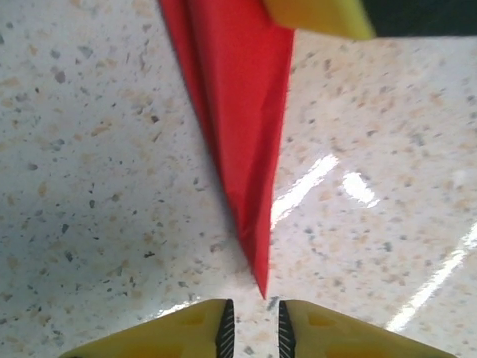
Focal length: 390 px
What is the separation between the fingertips and the red paper near (234, 55)? Answer in inches. Answer in JSON. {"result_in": 2.9}
